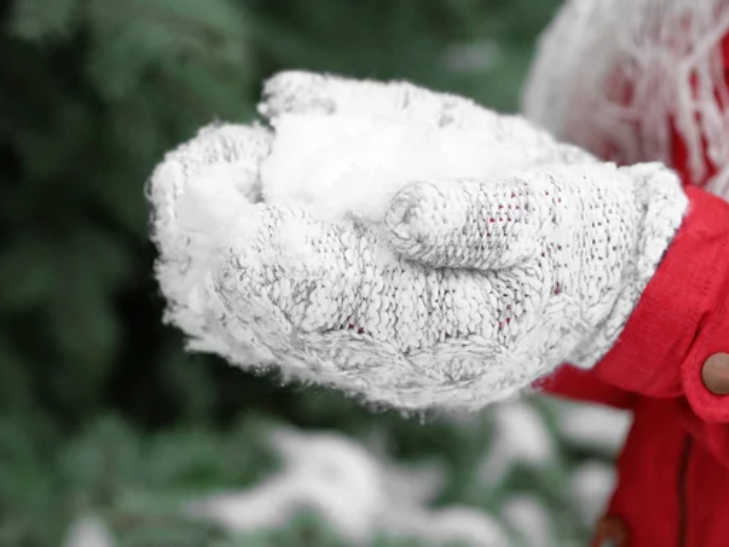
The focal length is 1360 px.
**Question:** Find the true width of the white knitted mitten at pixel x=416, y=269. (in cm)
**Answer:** About 12.5 cm.

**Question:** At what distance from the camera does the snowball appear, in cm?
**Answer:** About 55.8 cm.

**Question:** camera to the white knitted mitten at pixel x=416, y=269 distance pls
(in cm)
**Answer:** About 53.4 cm.

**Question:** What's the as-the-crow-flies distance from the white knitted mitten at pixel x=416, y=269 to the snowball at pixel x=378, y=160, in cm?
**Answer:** About 5.3 cm.

